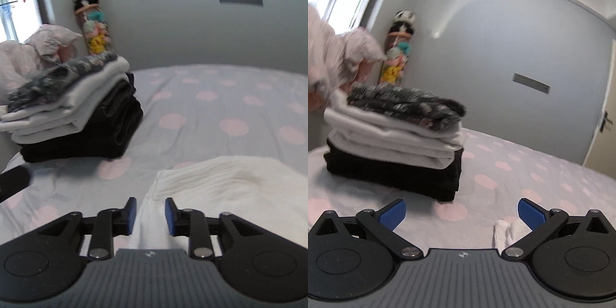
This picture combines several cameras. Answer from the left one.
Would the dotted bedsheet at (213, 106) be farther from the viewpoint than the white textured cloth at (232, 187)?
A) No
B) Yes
B
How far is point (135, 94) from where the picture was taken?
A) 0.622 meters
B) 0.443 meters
A
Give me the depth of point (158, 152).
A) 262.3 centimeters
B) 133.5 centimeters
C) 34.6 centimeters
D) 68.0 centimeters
C
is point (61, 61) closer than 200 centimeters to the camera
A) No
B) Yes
B
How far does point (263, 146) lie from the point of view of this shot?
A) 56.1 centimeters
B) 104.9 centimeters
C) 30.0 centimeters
C
